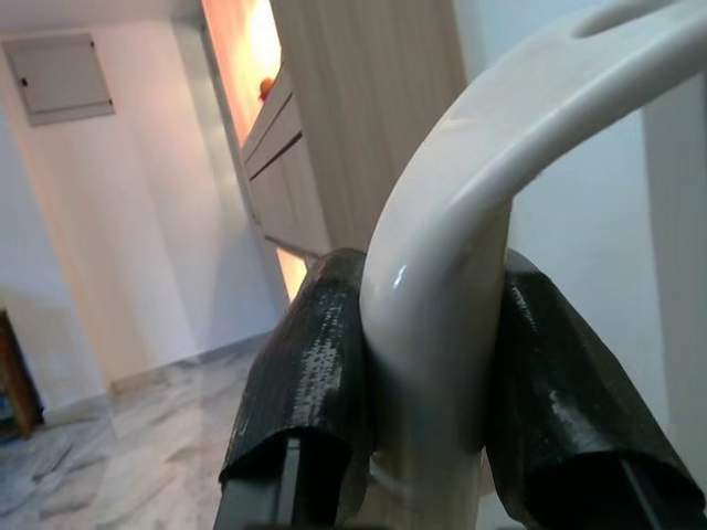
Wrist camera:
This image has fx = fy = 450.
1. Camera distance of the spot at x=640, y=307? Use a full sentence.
The camera is separated from the spot at x=640, y=307 by 822 millimetres.
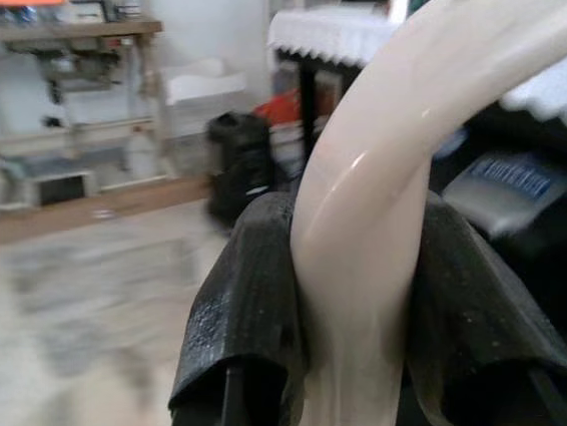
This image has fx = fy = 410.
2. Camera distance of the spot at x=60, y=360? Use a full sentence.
The camera is separated from the spot at x=60, y=360 by 1031 millimetres.
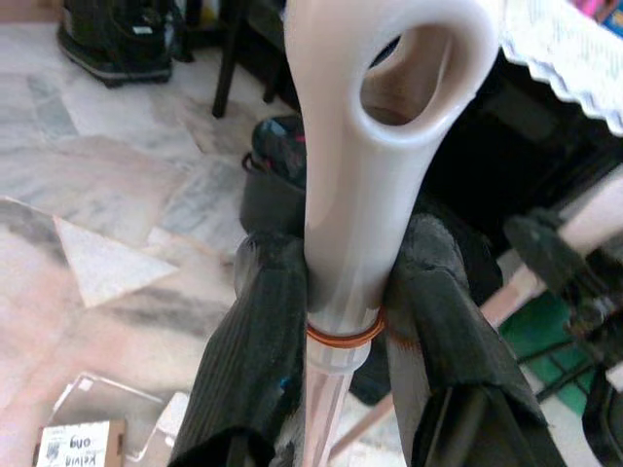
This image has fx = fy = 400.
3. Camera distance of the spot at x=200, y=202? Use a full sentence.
The camera is separated from the spot at x=200, y=202 by 1068 millimetres.
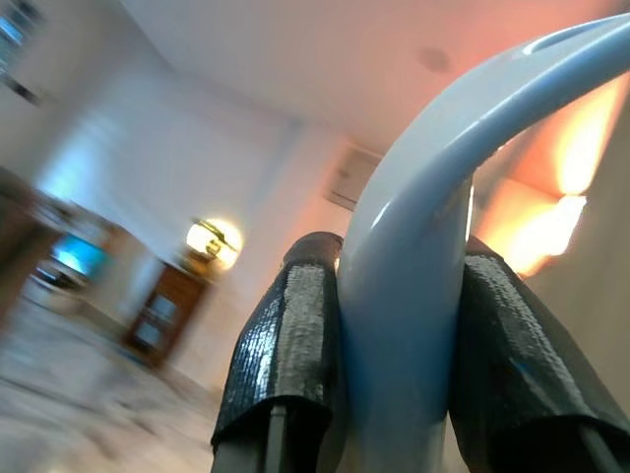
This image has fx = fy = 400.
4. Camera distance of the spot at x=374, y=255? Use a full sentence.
The camera is separated from the spot at x=374, y=255 by 62 millimetres.
